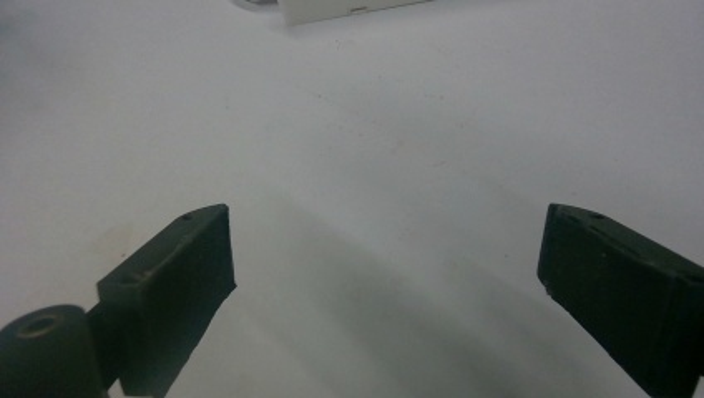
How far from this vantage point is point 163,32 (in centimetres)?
21.3

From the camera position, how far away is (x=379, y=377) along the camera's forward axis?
11.4 cm

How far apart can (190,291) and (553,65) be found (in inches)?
6.21

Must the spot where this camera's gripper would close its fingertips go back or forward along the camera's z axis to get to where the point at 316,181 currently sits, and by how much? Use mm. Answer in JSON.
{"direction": "forward", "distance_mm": 36}

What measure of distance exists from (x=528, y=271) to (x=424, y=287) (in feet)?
0.11

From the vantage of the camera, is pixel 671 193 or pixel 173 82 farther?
pixel 173 82

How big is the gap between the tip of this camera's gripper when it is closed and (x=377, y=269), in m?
0.02

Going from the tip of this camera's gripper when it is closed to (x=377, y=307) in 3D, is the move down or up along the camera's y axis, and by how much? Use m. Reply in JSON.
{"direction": "down", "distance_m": 0.031}

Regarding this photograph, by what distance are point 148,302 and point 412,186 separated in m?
0.10

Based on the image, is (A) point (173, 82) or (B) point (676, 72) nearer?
(B) point (676, 72)

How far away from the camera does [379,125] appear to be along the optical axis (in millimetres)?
153

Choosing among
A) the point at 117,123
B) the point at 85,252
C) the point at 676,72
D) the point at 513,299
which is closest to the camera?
the point at 513,299

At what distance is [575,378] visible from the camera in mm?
103

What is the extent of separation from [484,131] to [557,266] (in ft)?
0.23

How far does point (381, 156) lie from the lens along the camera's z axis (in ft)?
0.48

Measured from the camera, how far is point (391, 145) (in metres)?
0.15

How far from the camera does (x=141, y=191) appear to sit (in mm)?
165

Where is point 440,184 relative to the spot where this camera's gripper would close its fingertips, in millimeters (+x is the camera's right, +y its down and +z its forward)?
(25, -12, 24)

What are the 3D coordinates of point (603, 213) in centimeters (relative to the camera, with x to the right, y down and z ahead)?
(8.5, 0.5, 12.0)

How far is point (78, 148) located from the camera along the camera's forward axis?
0.19 metres

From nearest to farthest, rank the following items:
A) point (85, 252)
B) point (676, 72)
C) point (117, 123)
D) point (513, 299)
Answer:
1. point (513, 299)
2. point (676, 72)
3. point (85, 252)
4. point (117, 123)

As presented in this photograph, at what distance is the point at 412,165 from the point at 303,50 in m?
0.09

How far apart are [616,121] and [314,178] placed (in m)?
0.12

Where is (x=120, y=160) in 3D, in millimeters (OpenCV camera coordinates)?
(-113, -19, 176)

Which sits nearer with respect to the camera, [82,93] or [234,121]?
[234,121]

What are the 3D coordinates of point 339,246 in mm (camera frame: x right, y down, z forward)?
(-4, 18, 134)

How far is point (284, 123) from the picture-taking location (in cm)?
16.5
